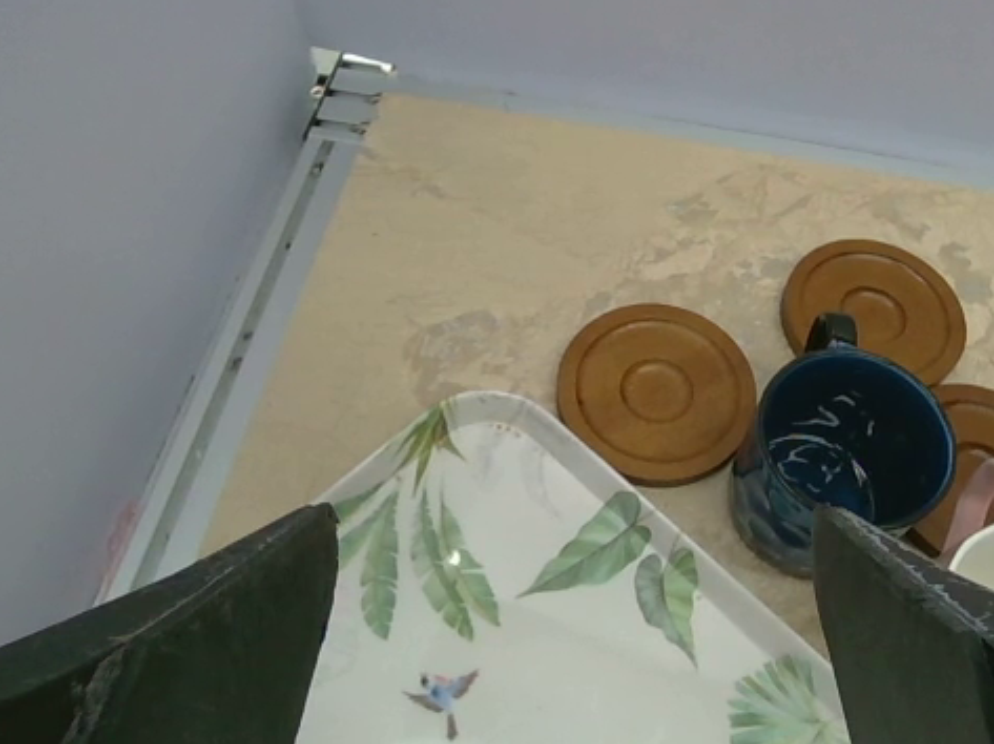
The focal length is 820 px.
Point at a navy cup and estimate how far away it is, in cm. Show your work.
Location: (847, 434)
Opposite edges: (752, 549), (910, 375)
Size in the image = √((910 - 752)² + (549 - 375)²) = 235 px
Actual size ≈ 11.3 cm
Depth = focal length × actual size / size in the image = 820 × 11.3 / 235 = 39.4 cm
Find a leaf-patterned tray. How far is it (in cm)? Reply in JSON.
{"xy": [545, 671], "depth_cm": 37.6}
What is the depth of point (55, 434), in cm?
37.5
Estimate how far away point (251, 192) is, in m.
0.515
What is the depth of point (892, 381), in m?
0.380
